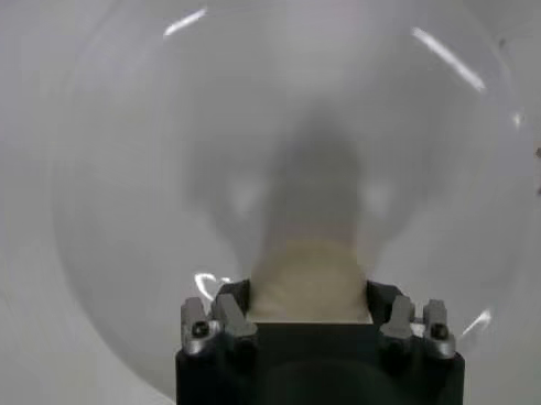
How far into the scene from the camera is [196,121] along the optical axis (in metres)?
0.253

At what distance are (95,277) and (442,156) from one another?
0.257m

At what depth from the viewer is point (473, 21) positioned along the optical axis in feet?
0.784

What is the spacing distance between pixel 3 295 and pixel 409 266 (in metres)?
0.292

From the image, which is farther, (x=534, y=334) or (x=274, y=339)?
(x=534, y=334)

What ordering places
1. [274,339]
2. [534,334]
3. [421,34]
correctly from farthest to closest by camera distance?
[534,334] → [421,34] → [274,339]

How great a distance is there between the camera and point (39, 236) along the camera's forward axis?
26.4cm

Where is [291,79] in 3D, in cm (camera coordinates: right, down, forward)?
(1.5, -8.5, 25.0)

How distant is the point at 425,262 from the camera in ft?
0.841

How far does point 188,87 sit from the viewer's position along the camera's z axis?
25.0cm

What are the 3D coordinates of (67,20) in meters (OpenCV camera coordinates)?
(-0.140, -0.127, 0.257)

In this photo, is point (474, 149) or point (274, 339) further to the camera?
point (474, 149)

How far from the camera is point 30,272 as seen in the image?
26.6 cm

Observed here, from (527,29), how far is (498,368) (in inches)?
9.93

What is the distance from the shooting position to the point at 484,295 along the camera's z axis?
0.832ft

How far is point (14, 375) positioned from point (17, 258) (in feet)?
0.281

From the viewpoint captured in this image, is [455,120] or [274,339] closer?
[274,339]

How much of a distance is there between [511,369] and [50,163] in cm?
37.3

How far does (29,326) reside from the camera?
267 millimetres

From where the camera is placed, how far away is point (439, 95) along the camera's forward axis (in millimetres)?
247

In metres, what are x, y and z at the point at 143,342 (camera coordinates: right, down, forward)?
(-0.088, 0.098, 0.256)

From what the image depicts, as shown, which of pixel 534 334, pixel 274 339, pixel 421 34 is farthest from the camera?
pixel 534 334

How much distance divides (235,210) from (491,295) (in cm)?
19.7
